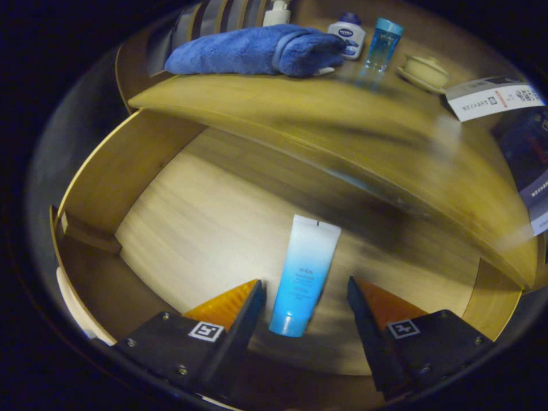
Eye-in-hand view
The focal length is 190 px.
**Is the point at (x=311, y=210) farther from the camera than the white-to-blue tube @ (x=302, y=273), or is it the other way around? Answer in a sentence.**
I'd go with the point at (x=311, y=210).

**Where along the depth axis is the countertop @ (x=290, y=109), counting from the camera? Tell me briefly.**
About 9.0 cm from the camera.

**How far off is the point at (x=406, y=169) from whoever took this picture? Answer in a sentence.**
The depth is 7.1 cm.

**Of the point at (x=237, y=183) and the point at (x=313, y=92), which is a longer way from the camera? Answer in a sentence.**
The point at (x=237, y=183) is farther.

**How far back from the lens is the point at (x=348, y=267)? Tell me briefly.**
Roughly 15.2 cm from the viewpoint.

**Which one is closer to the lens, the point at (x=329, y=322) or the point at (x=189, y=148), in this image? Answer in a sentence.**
It looks like the point at (x=329, y=322) is nearer.

